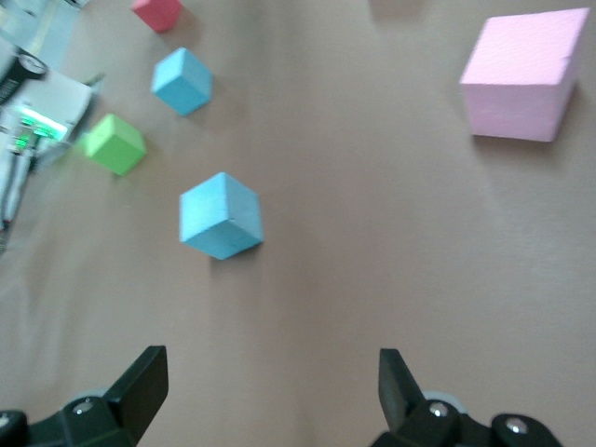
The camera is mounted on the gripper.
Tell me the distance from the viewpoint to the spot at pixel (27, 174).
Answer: Looks like 33.6 inches.
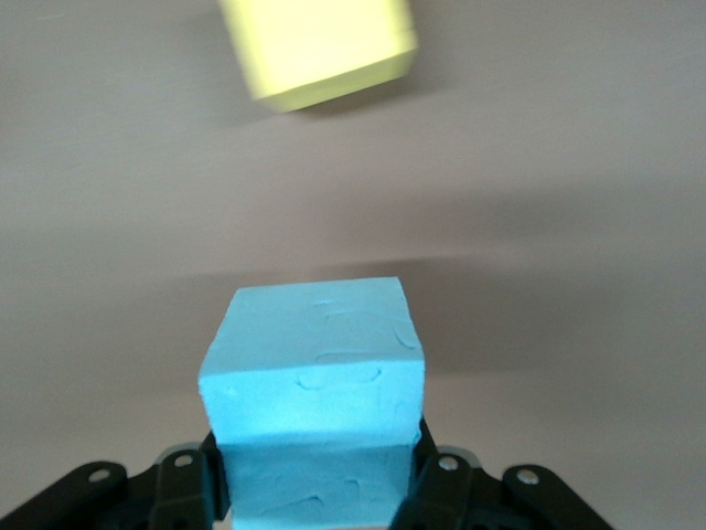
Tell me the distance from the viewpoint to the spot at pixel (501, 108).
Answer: Looks like 9.4 inches.
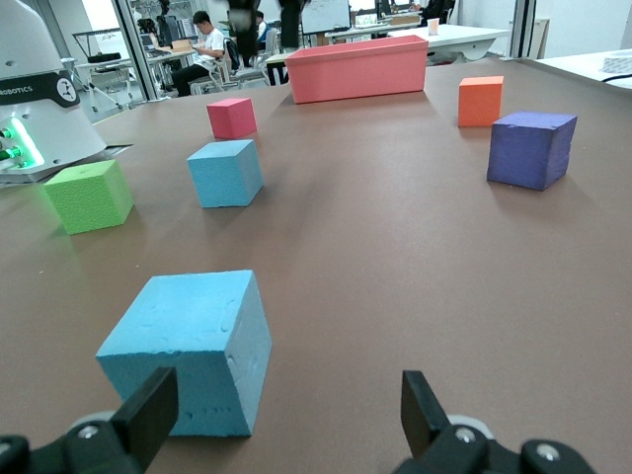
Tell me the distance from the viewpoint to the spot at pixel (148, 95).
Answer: Looks like 52.1 inches.
